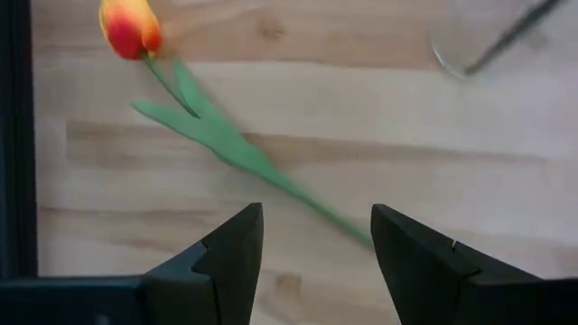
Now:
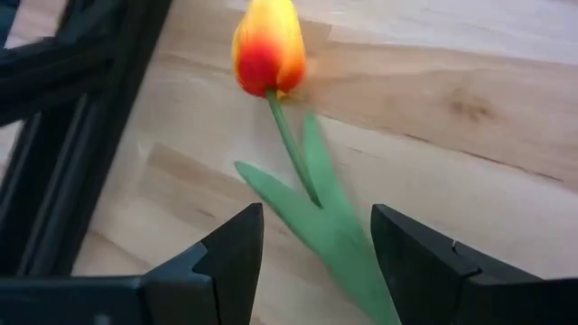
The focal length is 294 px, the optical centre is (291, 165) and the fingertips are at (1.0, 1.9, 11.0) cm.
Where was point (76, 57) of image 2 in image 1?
out of view
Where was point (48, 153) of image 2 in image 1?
out of view
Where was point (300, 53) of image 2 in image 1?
[152, 20]
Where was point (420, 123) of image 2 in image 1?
[247, 49]
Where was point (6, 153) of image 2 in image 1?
out of view
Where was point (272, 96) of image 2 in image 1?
[146, 56]
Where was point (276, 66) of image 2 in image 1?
[139, 34]
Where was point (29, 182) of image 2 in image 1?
out of view
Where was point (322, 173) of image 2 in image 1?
[195, 98]
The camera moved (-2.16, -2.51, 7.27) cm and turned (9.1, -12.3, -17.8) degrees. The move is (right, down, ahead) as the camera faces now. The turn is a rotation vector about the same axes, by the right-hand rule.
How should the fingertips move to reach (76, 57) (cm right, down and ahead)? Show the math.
In image 1: out of view, so can't triangulate
Depth by eye ~ 18.0 cm
Right of the camera ~ -13.4 cm
Down from the camera ~ -6.7 cm
Offset = (right, down, depth) - fingertips = (-13.4, -6.7, 18.0) - (1.0, 1.9, 11.0) = (-14.4, -8.6, 7.0) cm
If I closed now, would that point be between the fingertips? no
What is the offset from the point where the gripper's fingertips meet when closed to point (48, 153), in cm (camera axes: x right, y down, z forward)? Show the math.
In image 1: out of view, so can't triangulate
Depth by eye ~ 20.0 cm
Right of the camera ~ -16.8 cm
Down from the camera ~ -0.9 cm
Offset = (right, down, depth) - fingertips = (-16.8, -0.9, 20.0) - (1.0, 1.9, 11.0) = (-17.8, -2.8, 9.0) cm
If I closed now, would that point be between the fingertips? no
